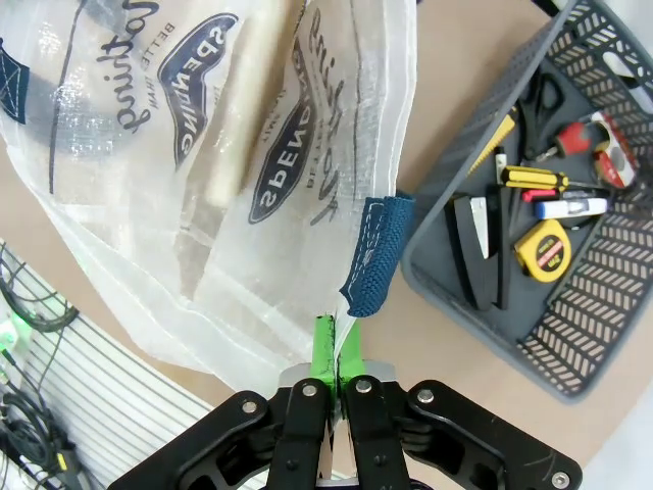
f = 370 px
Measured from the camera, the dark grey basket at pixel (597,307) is 11.7 in away.
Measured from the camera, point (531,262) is 13.9 in away.
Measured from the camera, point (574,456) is 16.4 in away.
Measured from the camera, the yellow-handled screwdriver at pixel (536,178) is 13.2 in away.
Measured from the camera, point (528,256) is 13.8 in away.
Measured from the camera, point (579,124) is 13.2 in away.
